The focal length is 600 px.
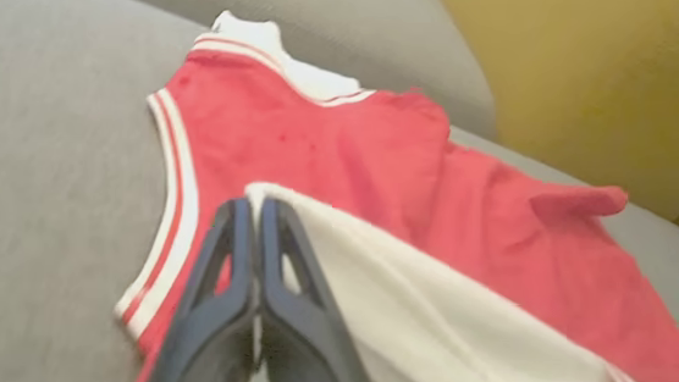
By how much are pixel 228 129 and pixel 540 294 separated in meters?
0.215

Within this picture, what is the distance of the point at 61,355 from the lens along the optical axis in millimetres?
196

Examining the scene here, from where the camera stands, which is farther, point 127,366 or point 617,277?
point 617,277

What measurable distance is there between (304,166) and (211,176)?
0.062m

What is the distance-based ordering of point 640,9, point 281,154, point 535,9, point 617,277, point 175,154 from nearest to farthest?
point 175,154, point 281,154, point 617,277, point 640,9, point 535,9

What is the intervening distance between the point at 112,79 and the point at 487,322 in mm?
247

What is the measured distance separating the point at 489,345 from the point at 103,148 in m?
0.198

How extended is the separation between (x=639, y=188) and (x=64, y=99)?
2.572 ft

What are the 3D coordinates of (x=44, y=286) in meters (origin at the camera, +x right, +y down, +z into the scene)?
(-0.108, 0.035, 0.208)

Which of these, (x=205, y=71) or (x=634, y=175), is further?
(x=634, y=175)

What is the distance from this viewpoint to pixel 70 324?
0.673 ft

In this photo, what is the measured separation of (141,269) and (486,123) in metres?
0.635

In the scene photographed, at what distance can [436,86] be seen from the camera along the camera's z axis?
0.729m

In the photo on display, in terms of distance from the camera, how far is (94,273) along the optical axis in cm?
22.4

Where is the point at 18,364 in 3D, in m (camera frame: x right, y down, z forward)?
(-0.106, 0.058, 0.186)

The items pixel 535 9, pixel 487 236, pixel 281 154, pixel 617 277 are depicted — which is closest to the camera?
pixel 281 154

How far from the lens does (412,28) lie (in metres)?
0.764

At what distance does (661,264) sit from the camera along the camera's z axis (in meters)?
0.570

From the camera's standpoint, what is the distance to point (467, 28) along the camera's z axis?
97.7cm

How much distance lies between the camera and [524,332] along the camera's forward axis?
0.506 feet

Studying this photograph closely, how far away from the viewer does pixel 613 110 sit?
76.7cm

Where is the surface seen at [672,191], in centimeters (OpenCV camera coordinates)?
(44.9, -0.1, 87.4)

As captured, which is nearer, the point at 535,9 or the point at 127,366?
the point at 127,366
